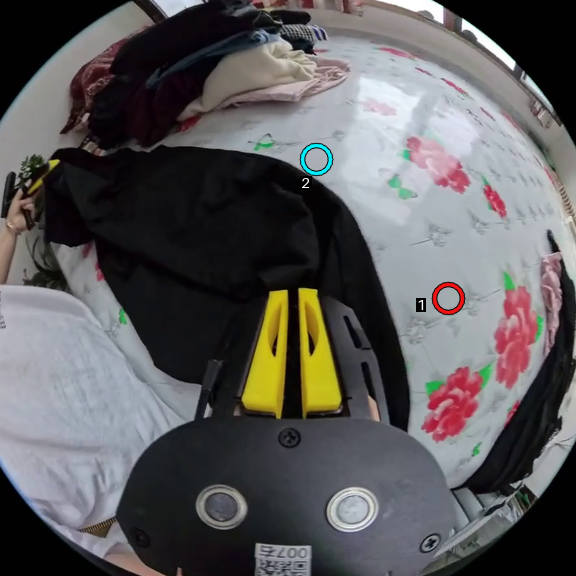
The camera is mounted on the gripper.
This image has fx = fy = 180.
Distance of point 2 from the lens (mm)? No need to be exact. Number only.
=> 308
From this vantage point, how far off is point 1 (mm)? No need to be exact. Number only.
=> 244
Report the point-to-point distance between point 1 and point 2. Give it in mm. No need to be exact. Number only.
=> 351
